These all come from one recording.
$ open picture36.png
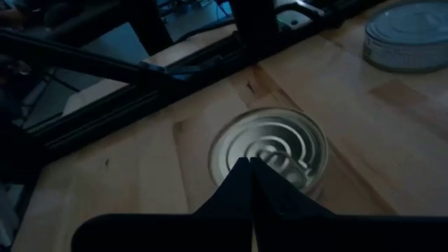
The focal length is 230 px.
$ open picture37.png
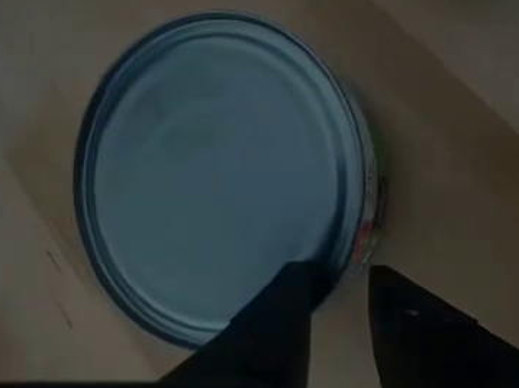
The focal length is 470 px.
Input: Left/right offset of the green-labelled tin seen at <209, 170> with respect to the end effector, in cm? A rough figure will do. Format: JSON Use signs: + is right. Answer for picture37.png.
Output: {"right_cm": -3}
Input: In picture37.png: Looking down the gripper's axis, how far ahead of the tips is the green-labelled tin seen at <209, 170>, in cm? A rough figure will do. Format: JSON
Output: {"answer_cm": 1}
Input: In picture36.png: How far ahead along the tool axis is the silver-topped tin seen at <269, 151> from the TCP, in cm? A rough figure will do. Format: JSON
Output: {"answer_cm": 5}
